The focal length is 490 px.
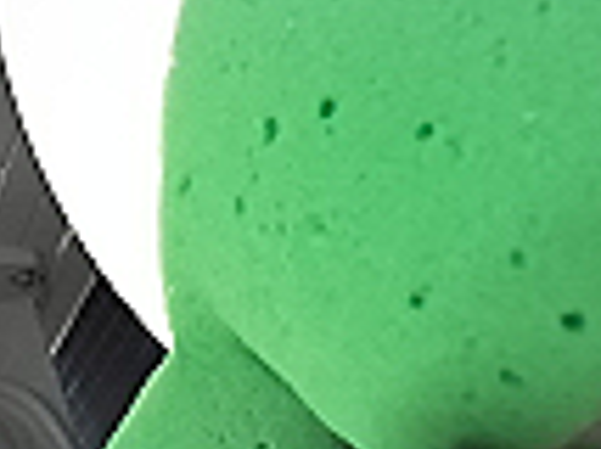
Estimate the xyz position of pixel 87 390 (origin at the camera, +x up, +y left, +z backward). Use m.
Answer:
(-0.354, 0.454, -1.065)

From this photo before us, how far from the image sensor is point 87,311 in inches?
42.48

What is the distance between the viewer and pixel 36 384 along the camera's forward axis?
35.47 inches

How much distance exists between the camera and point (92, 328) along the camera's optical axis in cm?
106.2

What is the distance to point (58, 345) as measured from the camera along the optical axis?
1.151 m

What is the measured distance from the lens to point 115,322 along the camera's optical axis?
1017 millimetres

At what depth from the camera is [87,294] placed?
1.114 meters

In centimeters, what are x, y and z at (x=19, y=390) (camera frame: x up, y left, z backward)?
(-29.0, 49.1, -87.7)

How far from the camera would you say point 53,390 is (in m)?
0.911

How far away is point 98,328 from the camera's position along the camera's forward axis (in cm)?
105.1

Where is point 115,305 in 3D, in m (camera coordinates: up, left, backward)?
(-0.166, 0.376, -1.014)

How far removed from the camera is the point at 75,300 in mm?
1127
